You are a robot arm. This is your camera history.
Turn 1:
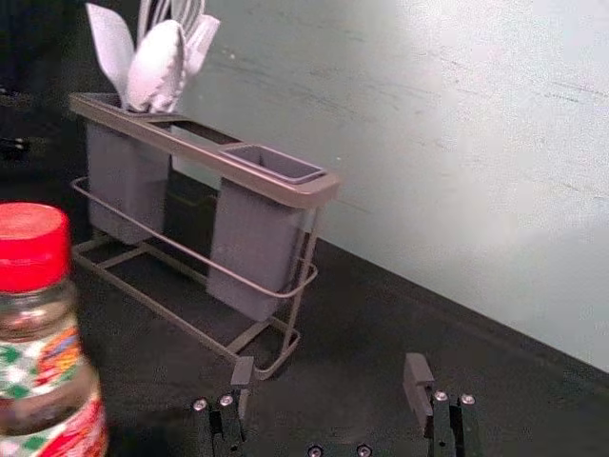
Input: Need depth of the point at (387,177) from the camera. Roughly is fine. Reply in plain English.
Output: From the look of it, the point at (387,177) is 789 mm from the camera.
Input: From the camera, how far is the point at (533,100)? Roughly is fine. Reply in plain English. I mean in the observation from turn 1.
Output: The estimated depth of the point at (533,100) from the camera is 627 mm.
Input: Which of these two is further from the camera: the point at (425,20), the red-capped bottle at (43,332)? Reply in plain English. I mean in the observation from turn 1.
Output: Depth comparison of the point at (425,20) and the red-capped bottle at (43,332): the farther is the point at (425,20).
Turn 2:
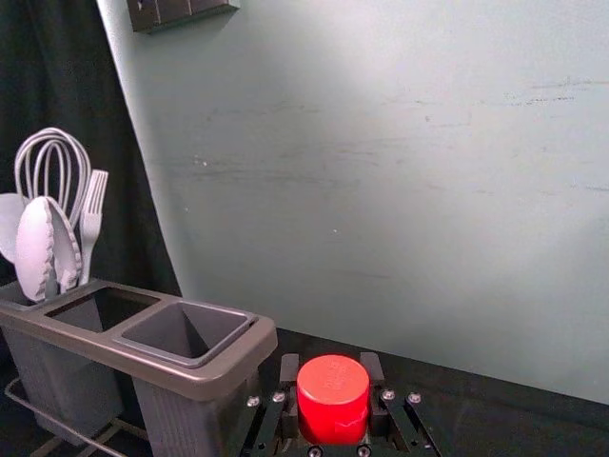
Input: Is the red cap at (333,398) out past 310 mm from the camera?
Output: No.
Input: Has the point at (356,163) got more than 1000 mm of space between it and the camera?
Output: No.
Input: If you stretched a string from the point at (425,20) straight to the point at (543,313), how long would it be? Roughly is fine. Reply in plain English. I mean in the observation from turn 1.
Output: A string stretched from the point at (425,20) to the point at (543,313) would measure 597 mm.
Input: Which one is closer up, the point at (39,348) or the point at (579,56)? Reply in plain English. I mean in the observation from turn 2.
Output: Of the point at (39,348) and the point at (579,56), the one in front from the camera's view is the point at (39,348).
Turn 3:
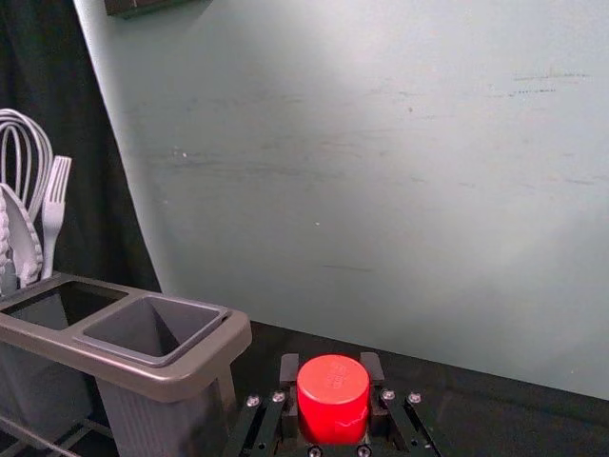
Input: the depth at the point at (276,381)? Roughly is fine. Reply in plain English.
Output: The photo places the point at (276,381) at a depth of 401 mm.
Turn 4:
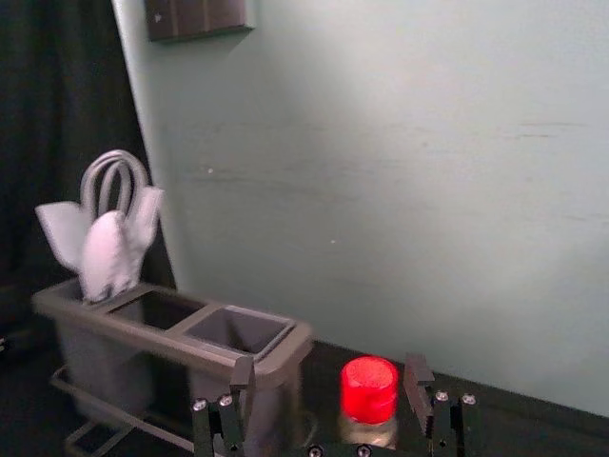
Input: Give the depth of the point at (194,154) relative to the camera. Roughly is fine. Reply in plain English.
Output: The z-distance from the camera to the point at (194,154) is 928 mm.
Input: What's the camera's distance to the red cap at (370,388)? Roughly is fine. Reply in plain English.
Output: From the lens, the red cap at (370,388) is about 202 mm away.
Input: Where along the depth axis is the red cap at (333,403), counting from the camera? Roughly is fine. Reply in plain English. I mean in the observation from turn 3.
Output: From the lens, the red cap at (333,403) is about 129 mm away.
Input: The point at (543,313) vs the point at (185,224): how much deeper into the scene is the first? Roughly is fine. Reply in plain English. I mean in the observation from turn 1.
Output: The additional distance from the camera to the point at (543,313), beyond the point at (185,224), is 217 mm.
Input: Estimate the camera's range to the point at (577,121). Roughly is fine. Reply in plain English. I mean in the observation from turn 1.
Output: The point at (577,121) has a depth from the camera of 607 mm.
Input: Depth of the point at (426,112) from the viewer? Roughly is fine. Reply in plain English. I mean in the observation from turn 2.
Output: The point at (426,112) sits 619 mm from the camera.
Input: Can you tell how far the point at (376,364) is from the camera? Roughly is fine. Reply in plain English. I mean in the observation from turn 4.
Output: The camera depth at the point at (376,364) is 219 mm.
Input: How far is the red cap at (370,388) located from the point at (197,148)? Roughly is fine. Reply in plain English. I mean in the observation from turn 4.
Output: The point at (197,148) lies at a distance from the red cap at (370,388) of about 826 mm.
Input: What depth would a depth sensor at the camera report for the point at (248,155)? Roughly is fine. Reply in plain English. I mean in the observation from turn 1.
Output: The distance from the camera to the point at (248,155) comes out to 287 mm.
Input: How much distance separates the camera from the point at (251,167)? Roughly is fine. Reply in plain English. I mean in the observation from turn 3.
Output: The camera is separated from the point at (251,167) by 786 mm.
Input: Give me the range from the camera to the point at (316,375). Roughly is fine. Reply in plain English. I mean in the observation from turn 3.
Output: From the lens, the point at (316,375) is about 141 mm away.
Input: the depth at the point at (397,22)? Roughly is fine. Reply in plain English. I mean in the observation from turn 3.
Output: Seen from the camera, the point at (397,22) lies at a depth of 580 mm.
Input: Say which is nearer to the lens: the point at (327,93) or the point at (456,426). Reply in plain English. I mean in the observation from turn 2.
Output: From the camera's viewpoint, the closer of the point at (327,93) and the point at (456,426) is the point at (456,426).
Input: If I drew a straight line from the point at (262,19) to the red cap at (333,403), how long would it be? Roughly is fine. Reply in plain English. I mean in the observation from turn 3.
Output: The real-world distance between the point at (262,19) and the red cap at (333,403) is approximately 703 mm.
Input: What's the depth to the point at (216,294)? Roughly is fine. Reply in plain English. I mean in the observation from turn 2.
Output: Seen from the camera, the point at (216,294) lies at a depth of 1006 mm.
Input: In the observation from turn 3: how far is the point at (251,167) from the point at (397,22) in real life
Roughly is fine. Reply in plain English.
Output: A straight line from the point at (397,22) to the point at (251,167) would be 380 mm long.
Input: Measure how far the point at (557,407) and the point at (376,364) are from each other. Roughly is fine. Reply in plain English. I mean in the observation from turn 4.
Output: The straight-line distance between the point at (557,407) and the point at (376,364) is 306 mm.
